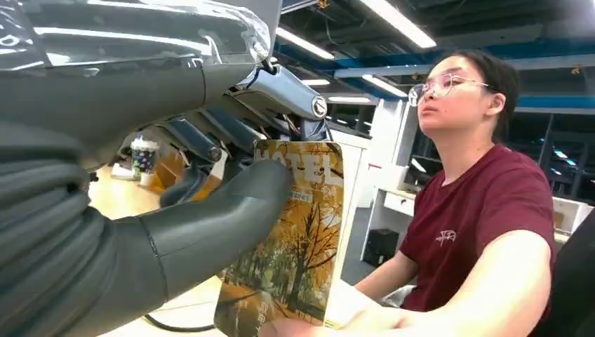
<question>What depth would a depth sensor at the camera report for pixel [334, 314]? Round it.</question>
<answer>42cm</answer>
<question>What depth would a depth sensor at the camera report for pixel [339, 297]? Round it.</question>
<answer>48cm</answer>
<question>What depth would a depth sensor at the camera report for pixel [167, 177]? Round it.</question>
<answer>91cm</answer>
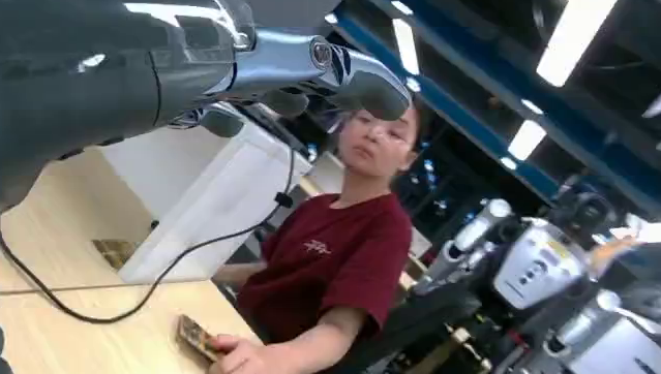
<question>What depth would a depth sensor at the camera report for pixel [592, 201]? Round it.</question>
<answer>184cm</answer>
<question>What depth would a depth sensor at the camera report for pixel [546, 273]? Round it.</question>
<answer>179cm</answer>
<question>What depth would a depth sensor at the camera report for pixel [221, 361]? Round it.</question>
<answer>52cm</answer>
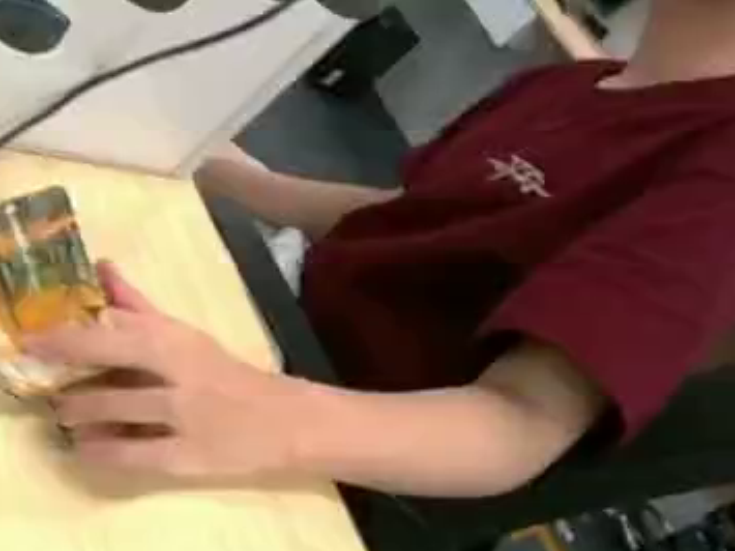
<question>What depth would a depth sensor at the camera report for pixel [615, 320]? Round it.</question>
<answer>57cm</answer>
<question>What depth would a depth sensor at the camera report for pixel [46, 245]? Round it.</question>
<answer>36cm</answer>
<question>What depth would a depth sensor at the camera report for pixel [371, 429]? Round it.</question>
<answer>48cm</answer>
